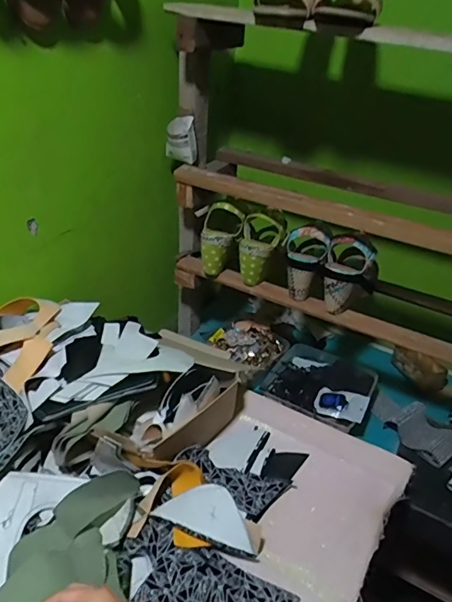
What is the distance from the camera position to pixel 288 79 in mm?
1172

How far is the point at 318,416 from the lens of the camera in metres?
0.92

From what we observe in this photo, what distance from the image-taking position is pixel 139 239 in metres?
1.06

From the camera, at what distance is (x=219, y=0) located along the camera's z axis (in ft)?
3.35

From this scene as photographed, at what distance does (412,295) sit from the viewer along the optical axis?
3.244 feet

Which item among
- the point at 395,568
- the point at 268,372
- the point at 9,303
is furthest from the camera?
the point at 395,568

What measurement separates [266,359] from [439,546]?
0.47 meters

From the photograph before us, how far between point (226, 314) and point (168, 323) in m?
0.19

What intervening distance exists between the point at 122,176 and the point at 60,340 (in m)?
0.38

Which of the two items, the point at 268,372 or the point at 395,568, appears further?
the point at 395,568

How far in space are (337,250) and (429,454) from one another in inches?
17.45

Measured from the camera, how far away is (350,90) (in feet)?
3.48

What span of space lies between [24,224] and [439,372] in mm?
926

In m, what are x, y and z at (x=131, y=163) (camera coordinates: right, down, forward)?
(-0.186, -0.273, 0.945)

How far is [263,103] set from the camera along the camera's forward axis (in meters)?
1.31

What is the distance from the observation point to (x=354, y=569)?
2.028 ft

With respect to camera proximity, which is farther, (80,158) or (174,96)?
(174,96)

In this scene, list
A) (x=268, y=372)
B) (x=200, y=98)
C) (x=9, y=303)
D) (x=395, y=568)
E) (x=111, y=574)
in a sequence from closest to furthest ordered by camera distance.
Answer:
(x=111, y=574) < (x=9, y=303) < (x=200, y=98) < (x=268, y=372) < (x=395, y=568)

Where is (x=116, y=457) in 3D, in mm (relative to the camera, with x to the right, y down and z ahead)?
(-145, 208, 635)

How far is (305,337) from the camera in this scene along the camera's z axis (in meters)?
1.25

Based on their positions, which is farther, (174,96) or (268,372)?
(268,372)

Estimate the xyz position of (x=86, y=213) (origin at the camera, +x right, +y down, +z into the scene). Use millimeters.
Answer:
(-251, -158, 859)

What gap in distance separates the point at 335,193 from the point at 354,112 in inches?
10.25
